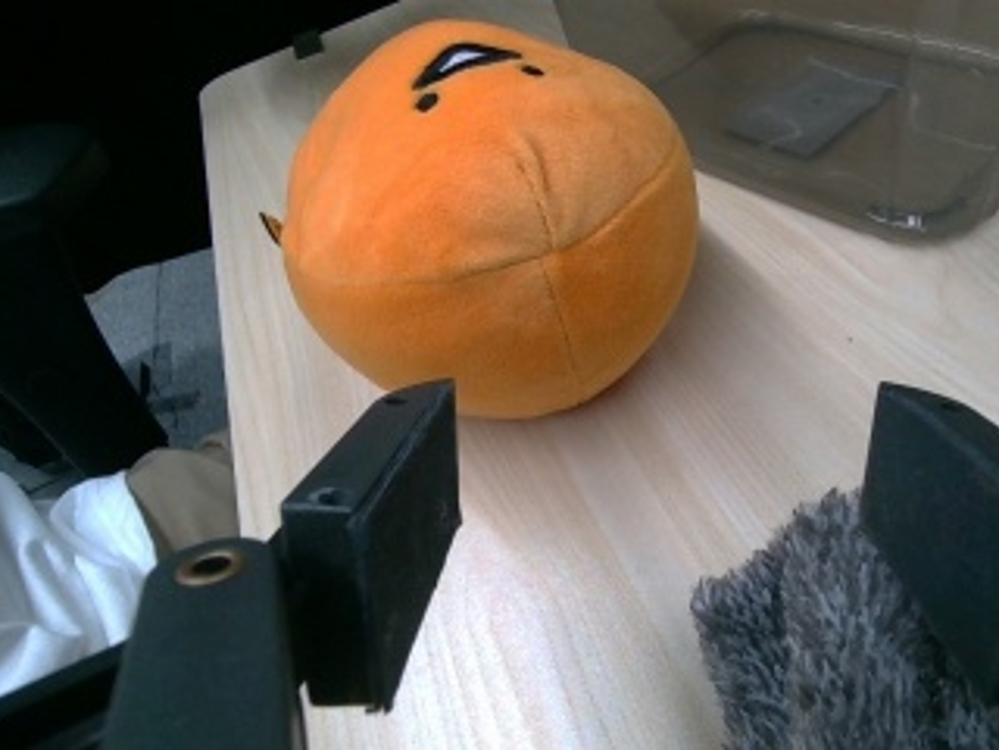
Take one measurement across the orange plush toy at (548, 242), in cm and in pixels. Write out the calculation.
Real size ≈ 11.3 cm
Edges: (295, 157), (685, 288)
Size in the image = √((685 − 295)² + (288 − 157)²) = 411 px
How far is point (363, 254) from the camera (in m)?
0.158
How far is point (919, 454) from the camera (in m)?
0.088
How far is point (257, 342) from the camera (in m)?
0.288
